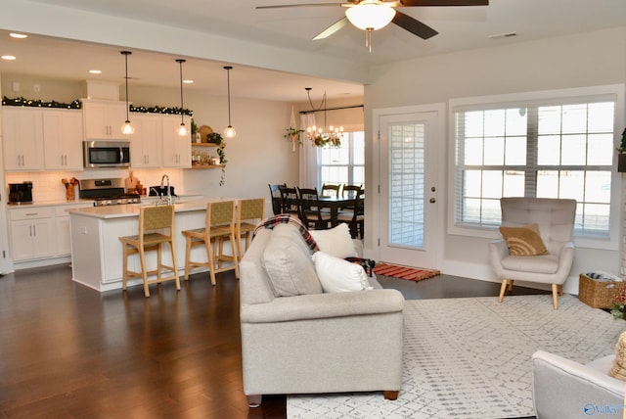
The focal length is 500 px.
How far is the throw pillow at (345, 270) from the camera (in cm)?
308.4
